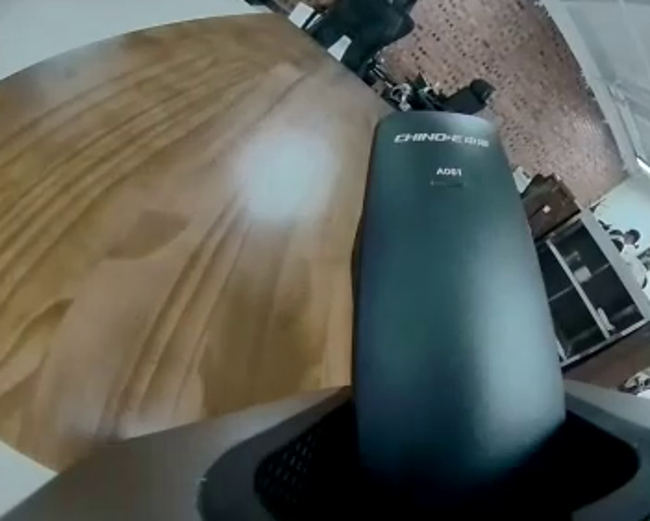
### How far does the surface at (543,141) lie from the point of view of this shot? A rough figure will do.
2.6 metres.

### From this vantage point, how far off is the surface at (302,228)? A rough figure will do.
0.3 metres.

### Which one is less deep in the scene, the surface at (525,162) or the surface at (630,41)?
The surface at (630,41).

### Find the distance between the surface at (450,28) and the camera. A rough figure will do.
2.1 metres.

